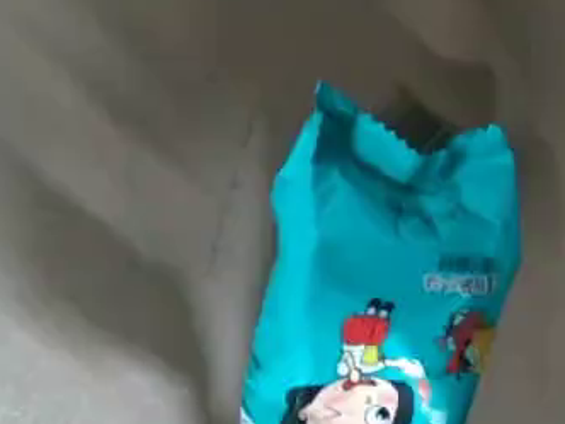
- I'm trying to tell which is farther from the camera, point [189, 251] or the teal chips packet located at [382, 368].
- point [189, 251]
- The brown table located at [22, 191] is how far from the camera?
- 148 mm
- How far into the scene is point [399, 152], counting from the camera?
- 130 mm
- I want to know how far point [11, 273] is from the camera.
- 151 mm
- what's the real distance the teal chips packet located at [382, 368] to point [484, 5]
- 92 mm
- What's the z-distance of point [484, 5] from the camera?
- 160 mm
